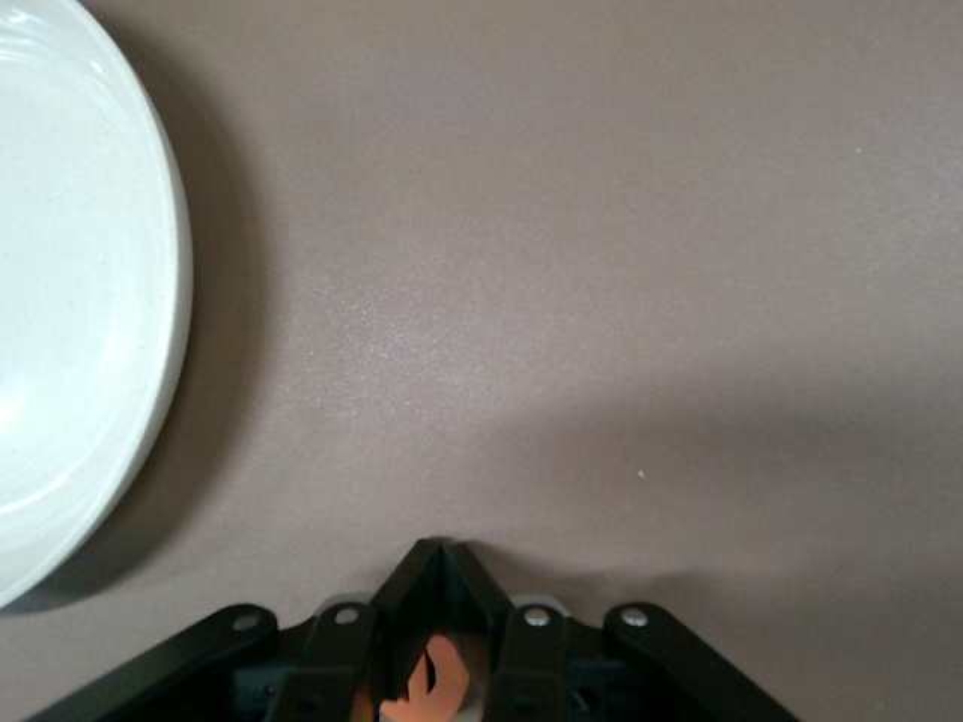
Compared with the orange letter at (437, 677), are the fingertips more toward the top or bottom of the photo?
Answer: top
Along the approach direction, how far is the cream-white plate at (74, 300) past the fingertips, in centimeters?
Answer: approx. 2.4 cm
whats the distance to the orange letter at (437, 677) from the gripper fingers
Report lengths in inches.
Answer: approx. 2.9 in
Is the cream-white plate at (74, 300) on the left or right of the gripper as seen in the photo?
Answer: left
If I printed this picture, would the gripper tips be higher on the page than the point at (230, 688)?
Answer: yes
